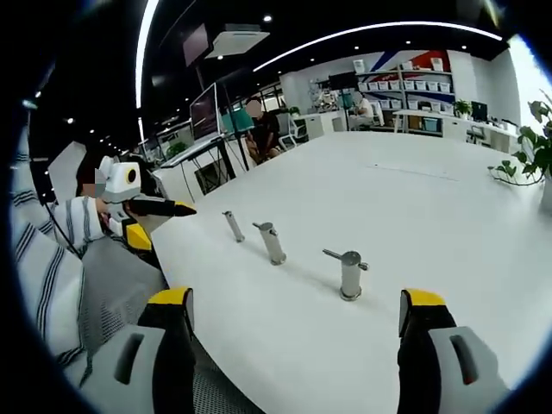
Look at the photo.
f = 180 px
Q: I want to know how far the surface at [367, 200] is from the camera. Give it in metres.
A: I'd estimate 0.352 metres.
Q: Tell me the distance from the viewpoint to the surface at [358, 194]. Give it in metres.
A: 0.380 metres or so.
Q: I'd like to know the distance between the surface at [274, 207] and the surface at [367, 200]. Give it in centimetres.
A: About 20.5 centimetres.
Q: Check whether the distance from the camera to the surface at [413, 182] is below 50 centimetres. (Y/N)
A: Y
